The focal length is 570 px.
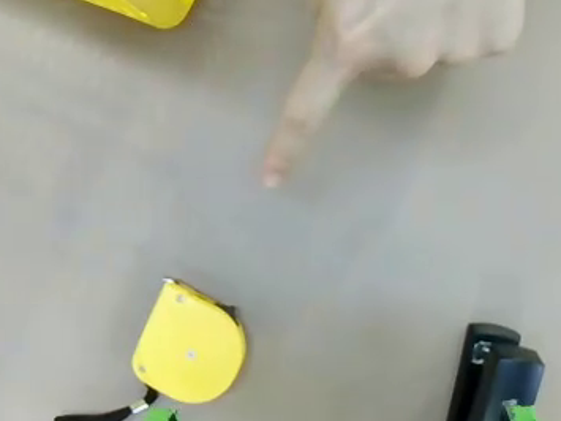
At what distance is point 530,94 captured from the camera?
32.7 cm

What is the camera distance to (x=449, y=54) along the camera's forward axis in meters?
0.23

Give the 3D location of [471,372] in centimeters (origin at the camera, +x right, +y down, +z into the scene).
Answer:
(10.9, 9.3, 30.7)

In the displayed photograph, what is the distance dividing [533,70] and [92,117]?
27.4 cm

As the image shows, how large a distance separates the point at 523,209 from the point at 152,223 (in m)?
0.22

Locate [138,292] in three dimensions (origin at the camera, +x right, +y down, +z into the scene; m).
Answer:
(-0.084, 0.047, 0.329)

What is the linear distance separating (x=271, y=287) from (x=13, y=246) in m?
0.17

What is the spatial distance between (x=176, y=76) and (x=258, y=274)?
0.13m

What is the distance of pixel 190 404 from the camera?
32.4 centimetres

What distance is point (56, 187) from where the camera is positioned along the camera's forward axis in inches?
13.23

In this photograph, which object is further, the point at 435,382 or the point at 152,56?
the point at 152,56

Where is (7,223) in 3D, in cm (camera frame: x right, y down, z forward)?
(-17.4, 0.7, 33.6)

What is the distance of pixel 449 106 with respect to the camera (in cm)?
32.8

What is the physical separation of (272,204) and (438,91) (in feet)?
0.39

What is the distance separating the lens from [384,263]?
1.063 feet

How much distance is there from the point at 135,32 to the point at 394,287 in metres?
0.22

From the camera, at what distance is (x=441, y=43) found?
227 millimetres

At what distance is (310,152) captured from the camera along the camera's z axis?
330 millimetres

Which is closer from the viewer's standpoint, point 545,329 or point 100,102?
point 545,329

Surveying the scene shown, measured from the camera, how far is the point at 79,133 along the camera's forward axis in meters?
0.34
